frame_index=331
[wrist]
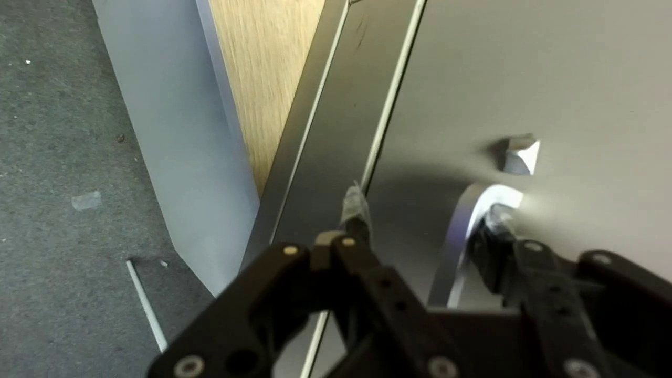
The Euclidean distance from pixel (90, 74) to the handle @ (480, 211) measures 45.5 inches.
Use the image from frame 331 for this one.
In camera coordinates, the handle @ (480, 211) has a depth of 6.2 inches.
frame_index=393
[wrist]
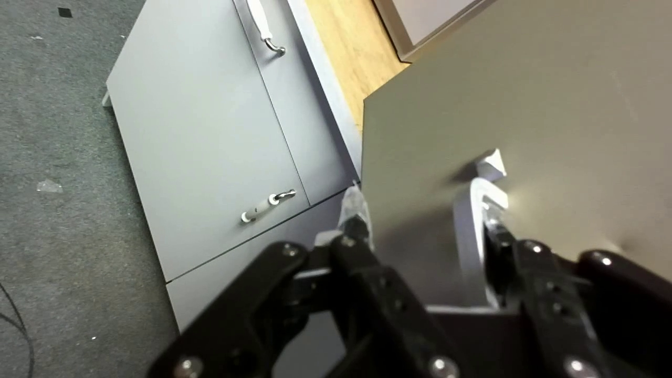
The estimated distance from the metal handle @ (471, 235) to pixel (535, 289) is 1.7 inches.
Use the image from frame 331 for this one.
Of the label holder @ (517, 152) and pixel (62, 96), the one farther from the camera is pixel (62, 96).
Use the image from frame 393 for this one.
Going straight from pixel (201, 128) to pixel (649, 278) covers 32.9 inches.
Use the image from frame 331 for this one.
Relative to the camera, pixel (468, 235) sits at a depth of 6.1 inches.
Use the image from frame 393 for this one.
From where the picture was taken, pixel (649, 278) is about 4.2 inches away.
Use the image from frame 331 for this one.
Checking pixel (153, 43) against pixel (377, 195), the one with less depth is pixel (377, 195).
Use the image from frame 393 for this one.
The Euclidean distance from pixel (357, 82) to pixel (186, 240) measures 25.0 inches.
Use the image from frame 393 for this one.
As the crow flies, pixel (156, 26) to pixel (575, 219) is 39.6 inches.
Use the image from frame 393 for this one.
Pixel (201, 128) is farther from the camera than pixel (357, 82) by 10.0 inches.
